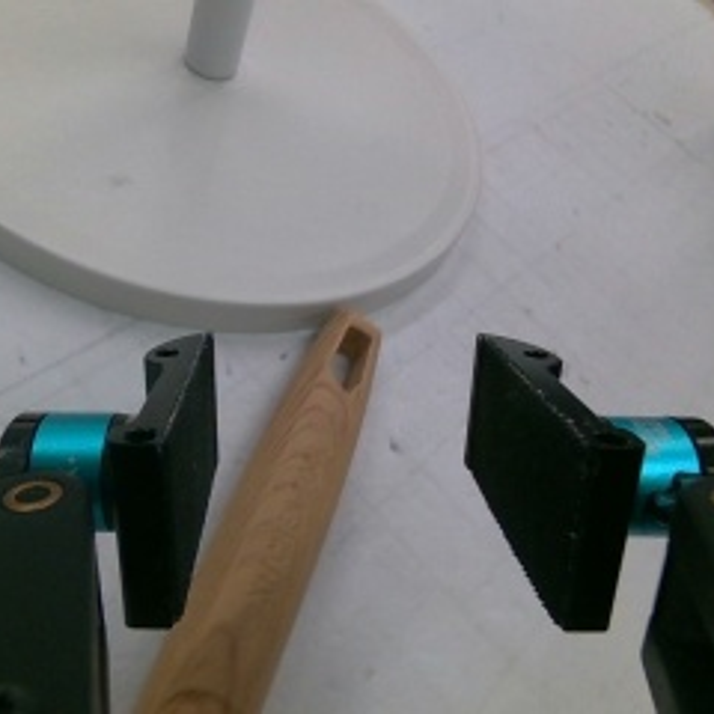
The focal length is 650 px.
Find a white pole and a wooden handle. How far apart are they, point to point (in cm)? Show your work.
White pole: pixel (215, 37), depth ≈ 21.0 cm
Wooden handle: pixel (215, 667), depth ≈ 12.1 cm
Difference in the image plane ≈ 16.3 cm
Depth difference = 21.0 − 12.1 = 8.9 cm
Distance = √(difference in the image plane² + depth difference²) = √(16.3² + 8.9²) = 18.6 cm
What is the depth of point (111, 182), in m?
0.184
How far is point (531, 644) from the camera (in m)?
0.158
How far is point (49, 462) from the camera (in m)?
0.078
